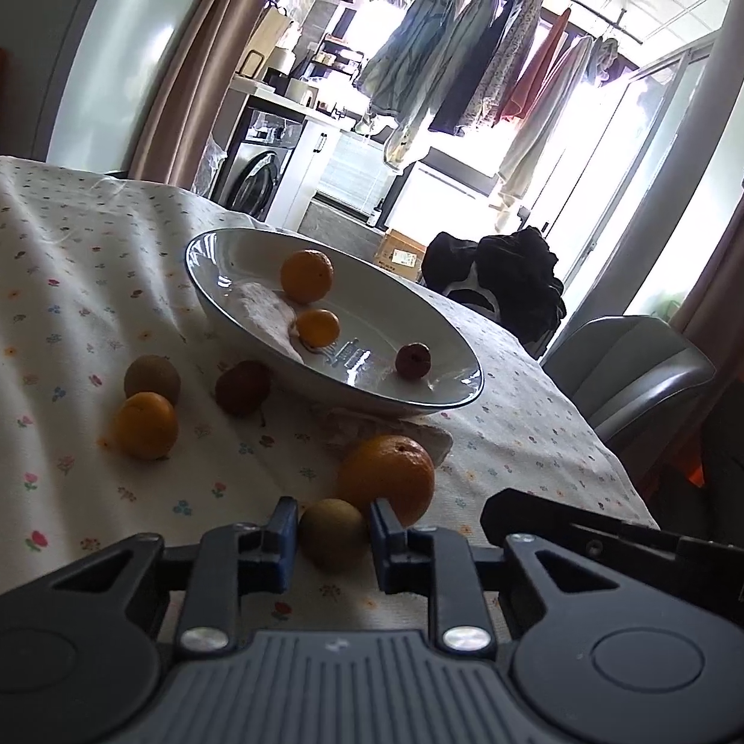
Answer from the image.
How wide do my fingers need to spread to hold the brown fruit at (x=242, y=387) (meters)? Roughly is fine. Return JSON.
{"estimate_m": 0.03}

Quick one: depth of the white bowl (meters)? Roughly is fine. Return JSON.
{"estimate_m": 0.35}

